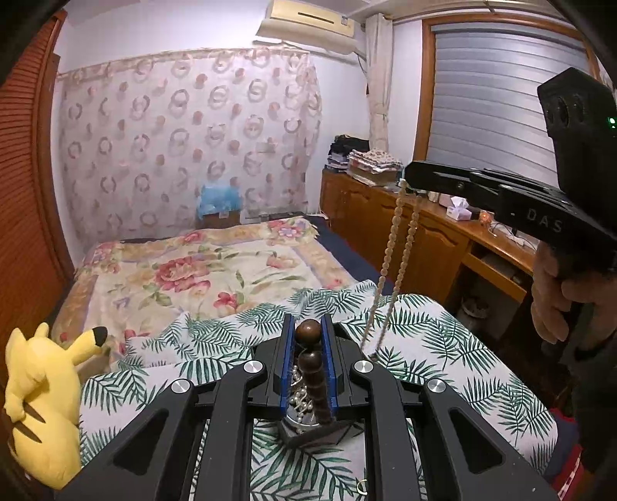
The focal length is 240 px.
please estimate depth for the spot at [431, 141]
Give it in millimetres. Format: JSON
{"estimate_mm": 1574}
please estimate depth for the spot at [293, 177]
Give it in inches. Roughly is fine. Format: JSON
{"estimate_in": 81}
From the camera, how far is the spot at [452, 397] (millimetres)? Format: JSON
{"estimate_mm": 58}
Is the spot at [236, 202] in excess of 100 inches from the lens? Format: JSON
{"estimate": false}
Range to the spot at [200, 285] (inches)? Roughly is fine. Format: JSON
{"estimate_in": 35}
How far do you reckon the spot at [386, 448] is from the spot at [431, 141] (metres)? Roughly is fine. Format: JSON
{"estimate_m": 2.10}
